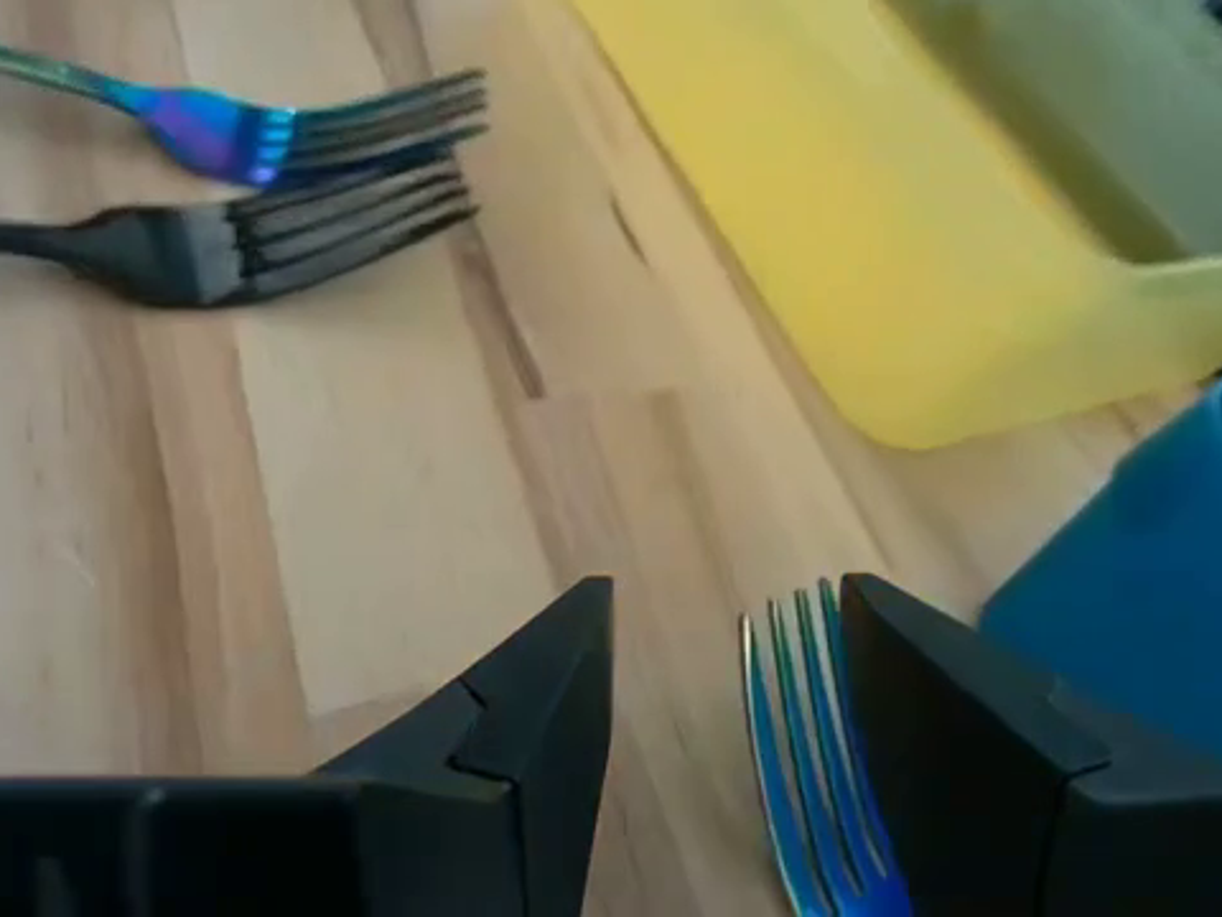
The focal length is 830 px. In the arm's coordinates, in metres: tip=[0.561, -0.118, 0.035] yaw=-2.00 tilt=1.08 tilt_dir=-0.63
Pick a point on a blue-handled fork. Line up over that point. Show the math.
Blue-handled fork: pixel (798, 739)
Spot straight below the gripper: (650, 701)
Offset right in the image ≈ 0.024 m
Offset up in the image ≈ -0.005 m
Image right, in the arm's axes = (cos(yaw), sin(yaw)) = (cos(-2.00), sin(-2.00)) = (-0.416, -0.909)
Image up, in the arm's axes = (-sin(yaw), cos(yaw)) = (0.909, -0.416)
Move = offset right × image right + offset up × image up = 0.024 × (-0.416, -0.909) + (-0.005) × (0.909, -0.416) = (-0.015, -0.020) m
Goal = tip + move = (0.561, -0.118) + (-0.015, -0.020) = (0.546, -0.138) m
Length of the move = √((-0.015)² + (-0.020)²) = 0.025 m
Lined up to begin with (within 0.02 m)? 0.025 ≥ 0.02, so no
